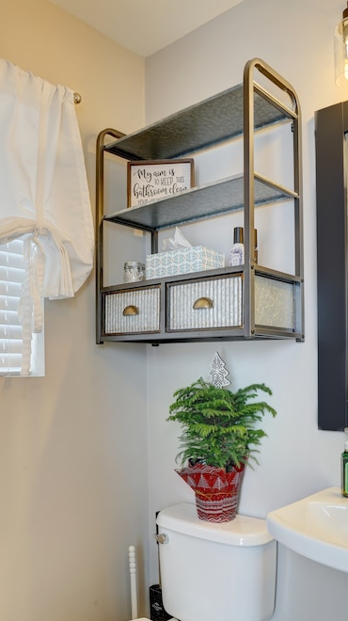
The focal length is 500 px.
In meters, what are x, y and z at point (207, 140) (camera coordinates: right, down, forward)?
(0.12, -0.60, 1.90)

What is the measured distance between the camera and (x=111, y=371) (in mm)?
1912

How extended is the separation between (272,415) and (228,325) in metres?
0.38

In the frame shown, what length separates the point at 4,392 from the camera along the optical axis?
62.2 inches

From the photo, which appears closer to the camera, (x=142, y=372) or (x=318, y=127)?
(x=318, y=127)

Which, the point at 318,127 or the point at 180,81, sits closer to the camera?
the point at 318,127

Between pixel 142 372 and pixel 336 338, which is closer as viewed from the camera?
pixel 336 338

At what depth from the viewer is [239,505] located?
5.44ft

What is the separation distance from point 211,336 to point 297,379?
33cm

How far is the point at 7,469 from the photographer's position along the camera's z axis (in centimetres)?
156

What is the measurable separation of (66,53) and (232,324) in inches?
46.9

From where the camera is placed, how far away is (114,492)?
6.08 ft

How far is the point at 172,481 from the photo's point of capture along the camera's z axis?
6.22 ft

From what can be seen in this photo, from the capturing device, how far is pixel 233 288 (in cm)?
144

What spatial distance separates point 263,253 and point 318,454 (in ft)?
2.19

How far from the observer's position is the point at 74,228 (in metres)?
1.72

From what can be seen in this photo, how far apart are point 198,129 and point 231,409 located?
0.96 meters

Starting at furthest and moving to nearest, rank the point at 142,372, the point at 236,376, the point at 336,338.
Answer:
1. the point at 142,372
2. the point at 236,376
3. the point at 336,338

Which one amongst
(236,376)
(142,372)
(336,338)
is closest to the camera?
(336,338)

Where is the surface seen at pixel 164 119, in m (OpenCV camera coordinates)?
(-0.03, -0.61, 1.75)

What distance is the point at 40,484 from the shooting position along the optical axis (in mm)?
1633

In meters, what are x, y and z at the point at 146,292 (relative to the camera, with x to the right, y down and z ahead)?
(-0.09, -0.05, 1.70)

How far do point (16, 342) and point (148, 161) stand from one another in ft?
2.70
